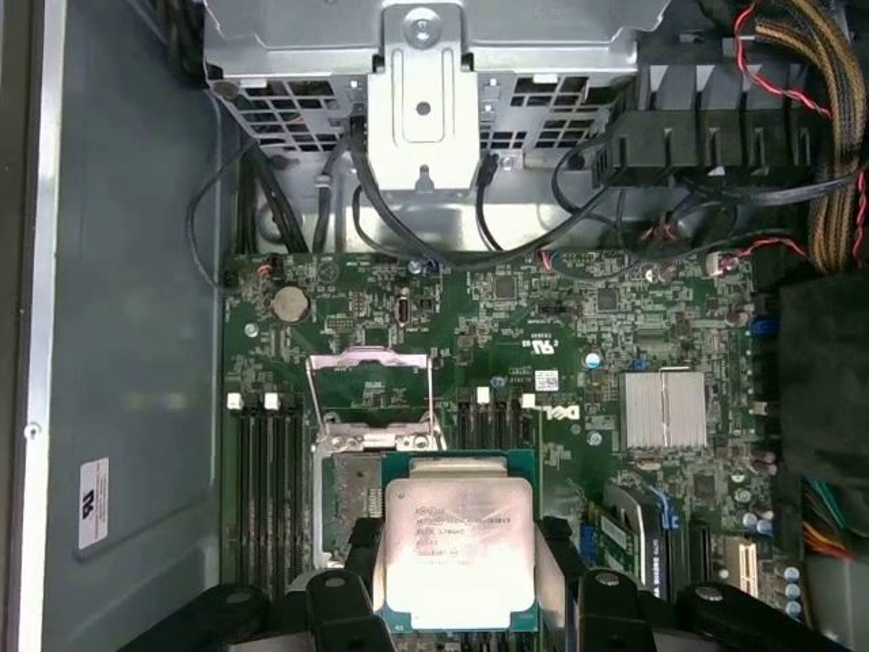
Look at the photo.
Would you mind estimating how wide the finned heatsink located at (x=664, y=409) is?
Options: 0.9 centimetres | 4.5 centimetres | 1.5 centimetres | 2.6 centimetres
4.5 centimetres
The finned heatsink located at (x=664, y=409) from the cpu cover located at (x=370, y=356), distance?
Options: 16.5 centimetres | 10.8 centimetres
16.5 centimetres
